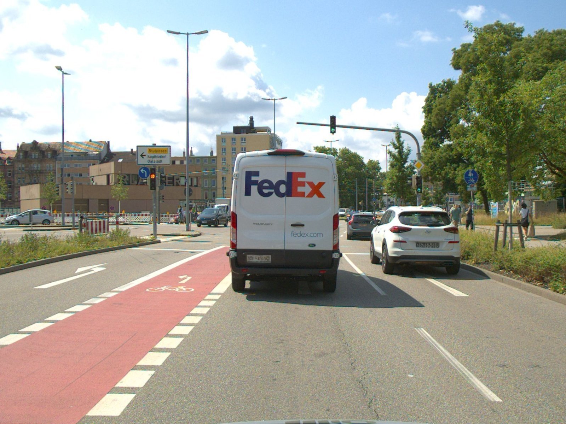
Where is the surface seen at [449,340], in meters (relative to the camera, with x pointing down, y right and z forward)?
(1.49, 2.01, 6.86)

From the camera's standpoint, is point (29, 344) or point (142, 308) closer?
point (29, 344)

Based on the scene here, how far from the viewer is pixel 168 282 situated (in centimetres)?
1196

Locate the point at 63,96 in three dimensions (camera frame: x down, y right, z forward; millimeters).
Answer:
(-9067, -18186, 47774)

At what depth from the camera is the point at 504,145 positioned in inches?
603

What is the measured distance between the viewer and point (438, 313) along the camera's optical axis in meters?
8.70

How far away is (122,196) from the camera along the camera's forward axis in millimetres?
68352

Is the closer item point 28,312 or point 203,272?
point 28,312

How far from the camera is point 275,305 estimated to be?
9262 mm

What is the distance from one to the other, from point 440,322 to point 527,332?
3.83 feet

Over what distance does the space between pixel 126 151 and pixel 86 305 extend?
68.6ft

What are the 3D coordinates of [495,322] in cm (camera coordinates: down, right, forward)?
(148, 299, 794)

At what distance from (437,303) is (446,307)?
414mm

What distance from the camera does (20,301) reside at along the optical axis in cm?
933

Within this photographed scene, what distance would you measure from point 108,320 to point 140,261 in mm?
8575

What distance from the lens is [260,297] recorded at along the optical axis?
33.1ft

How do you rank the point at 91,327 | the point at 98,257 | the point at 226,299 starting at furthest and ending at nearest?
the point at 98,257
the point at 226,299
the point at 91,327

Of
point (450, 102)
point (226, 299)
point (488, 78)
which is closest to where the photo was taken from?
point (226, 299)

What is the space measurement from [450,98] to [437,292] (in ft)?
174

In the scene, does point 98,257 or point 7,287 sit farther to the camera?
point 98,257

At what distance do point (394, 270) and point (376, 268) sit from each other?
1.59 m

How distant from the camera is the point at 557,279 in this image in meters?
11.0

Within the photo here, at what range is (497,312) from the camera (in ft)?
28.9
